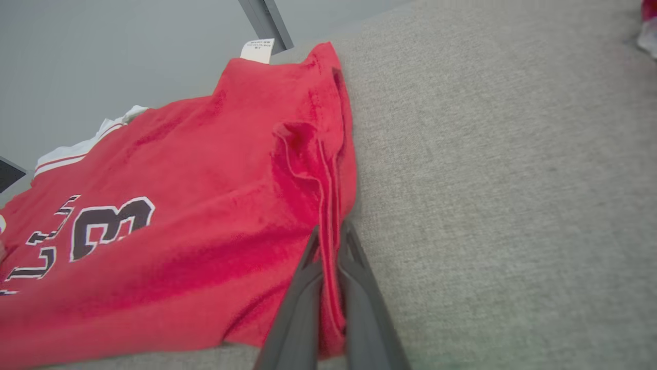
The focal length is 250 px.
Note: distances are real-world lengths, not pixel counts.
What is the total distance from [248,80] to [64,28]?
0.640 meters

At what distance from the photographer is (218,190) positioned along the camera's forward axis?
0.488ft

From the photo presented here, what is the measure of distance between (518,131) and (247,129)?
0.159 meters

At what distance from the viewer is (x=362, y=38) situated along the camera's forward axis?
22.4cm

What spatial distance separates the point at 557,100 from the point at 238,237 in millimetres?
167

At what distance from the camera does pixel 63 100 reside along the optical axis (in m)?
0.632

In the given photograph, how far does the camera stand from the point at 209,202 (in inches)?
5.22

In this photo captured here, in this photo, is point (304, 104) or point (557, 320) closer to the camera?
point (557, 320)

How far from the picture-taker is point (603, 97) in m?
0.112

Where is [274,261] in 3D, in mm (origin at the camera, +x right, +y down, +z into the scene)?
(-24, 26, 114)

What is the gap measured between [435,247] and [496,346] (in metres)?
0.037

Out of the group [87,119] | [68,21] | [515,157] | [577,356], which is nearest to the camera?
[577,356]

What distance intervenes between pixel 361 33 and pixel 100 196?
0.260 m

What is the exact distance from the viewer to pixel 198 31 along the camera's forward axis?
529 mm

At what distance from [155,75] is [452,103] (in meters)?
0.714

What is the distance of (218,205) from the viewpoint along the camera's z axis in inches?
5.09

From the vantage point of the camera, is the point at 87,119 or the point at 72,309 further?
the point at 87,119

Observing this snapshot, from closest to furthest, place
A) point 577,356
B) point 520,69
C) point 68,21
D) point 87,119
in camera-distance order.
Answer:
point 577,356, point 520,69, point 68,21, point 87,119

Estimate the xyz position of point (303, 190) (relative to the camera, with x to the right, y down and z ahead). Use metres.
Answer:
(-0.012, -0.007, 0.119)

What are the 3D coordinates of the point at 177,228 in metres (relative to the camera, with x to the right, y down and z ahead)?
(-0.075, 0.012, 0.126)

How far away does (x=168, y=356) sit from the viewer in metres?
0.113

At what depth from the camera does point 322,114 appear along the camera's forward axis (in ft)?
0.489
